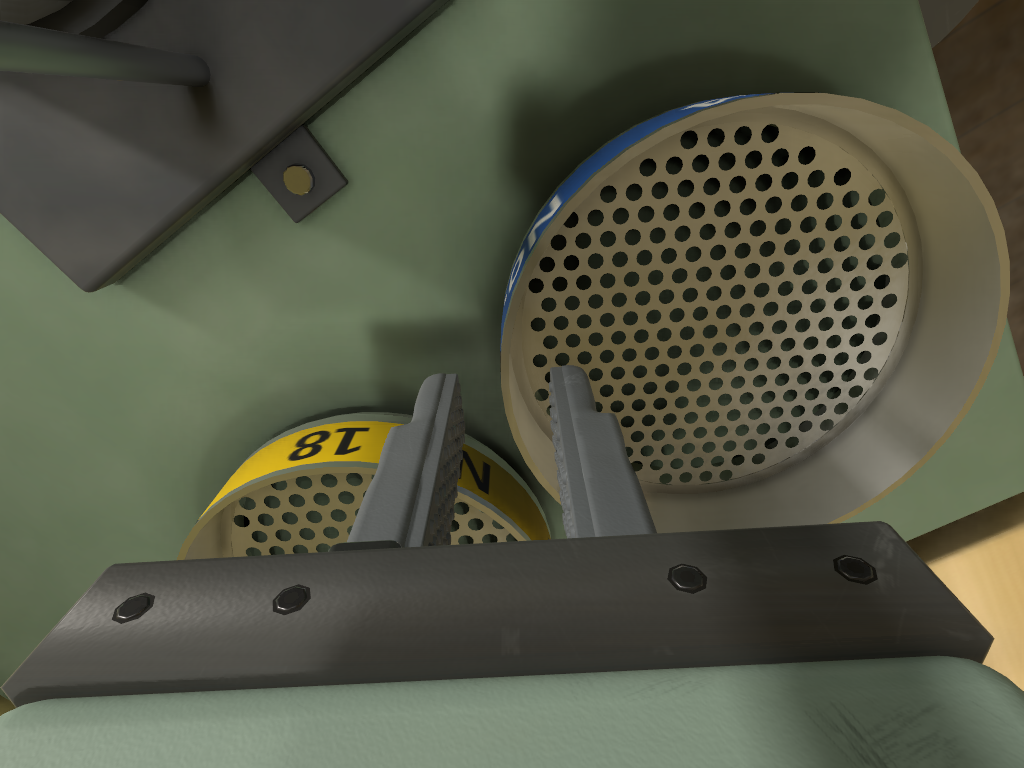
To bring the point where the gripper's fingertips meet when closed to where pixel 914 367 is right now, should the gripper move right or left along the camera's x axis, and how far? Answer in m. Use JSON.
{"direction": "right", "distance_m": 0.147}

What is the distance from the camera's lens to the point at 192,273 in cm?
20.1

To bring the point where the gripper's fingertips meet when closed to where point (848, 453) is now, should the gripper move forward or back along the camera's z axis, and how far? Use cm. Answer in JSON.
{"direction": "forward", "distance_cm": 4.5}

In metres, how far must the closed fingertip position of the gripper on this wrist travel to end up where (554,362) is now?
0.045

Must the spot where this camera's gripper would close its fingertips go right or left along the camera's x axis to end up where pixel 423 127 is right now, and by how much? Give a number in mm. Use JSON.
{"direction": "left", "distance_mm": 27}

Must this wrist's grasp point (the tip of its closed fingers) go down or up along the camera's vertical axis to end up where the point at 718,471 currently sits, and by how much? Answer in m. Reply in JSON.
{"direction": "down", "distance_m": 0.032}

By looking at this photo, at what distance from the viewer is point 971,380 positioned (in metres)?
0.172

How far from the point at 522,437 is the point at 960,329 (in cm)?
14.6

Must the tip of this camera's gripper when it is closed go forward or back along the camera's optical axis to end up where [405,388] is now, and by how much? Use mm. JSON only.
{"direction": "forward", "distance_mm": 58}

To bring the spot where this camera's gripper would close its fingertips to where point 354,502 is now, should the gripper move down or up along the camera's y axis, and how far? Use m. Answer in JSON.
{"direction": "down", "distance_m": 0.046}

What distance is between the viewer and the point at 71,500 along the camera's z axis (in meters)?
0.247

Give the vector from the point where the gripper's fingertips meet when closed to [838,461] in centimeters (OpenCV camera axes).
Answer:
(12.8, 2.6, 4.7)

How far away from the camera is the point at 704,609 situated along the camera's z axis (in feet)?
0.210

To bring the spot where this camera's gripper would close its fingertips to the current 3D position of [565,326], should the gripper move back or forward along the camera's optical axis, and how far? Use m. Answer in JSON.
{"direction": "forward", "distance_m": 0.047}

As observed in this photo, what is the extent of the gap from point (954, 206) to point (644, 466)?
131 millimetres

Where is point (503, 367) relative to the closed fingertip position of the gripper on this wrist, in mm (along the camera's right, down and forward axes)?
(-1, -10, 4)

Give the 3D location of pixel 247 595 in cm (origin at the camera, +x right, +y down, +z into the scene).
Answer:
(-3.5, 2.8, 7.1)

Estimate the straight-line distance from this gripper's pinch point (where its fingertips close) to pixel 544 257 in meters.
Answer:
0.063

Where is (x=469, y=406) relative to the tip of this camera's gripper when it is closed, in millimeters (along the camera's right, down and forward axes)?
(-16, 5, 62)

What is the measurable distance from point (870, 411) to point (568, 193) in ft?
0.491
